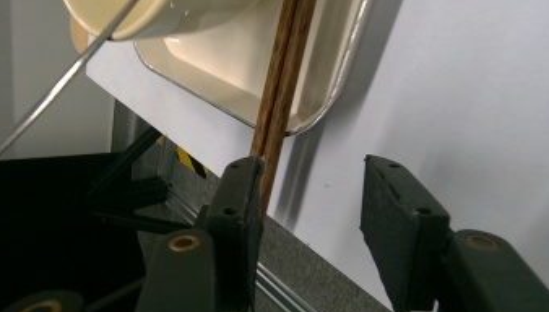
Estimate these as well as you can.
the point at [527, 33] vs the point at [356, 28], which is further away -> the point at [356, 28]
the point at [512, 226] vs the chopsticks @ [281, 75], which is further away -> the chopsticks @ [281, 75]
the point at [215, 147] vs the point at [20, 138], which is further away -> the point at [20, 138]
the point at [304, 117] vs the point at [203, 155], which is further away -> the point at [203, 155]
How far is it from the point at [356, 28] over to the chopsticks @ [281, 75]? -> roughly 0.033 m
